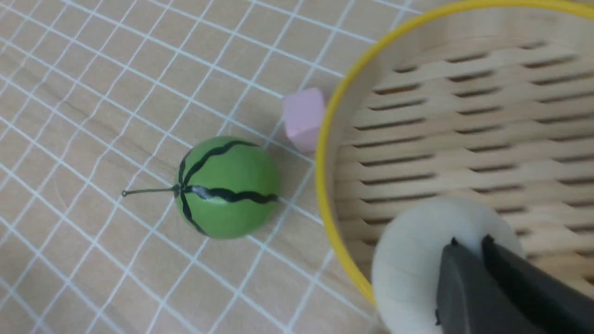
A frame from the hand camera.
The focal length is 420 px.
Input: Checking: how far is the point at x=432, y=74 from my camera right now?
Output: Approximately 31.2 centimeters.
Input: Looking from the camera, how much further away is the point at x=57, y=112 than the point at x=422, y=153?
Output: Around 14.4 centimeters deeper.
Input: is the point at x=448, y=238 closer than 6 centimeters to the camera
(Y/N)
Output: N
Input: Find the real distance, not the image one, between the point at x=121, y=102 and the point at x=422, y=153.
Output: Close to 28.8 centimeters.
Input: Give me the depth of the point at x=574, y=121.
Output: Maybe 27.3 centimeters.
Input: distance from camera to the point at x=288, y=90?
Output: 35.5 centimeters or so.
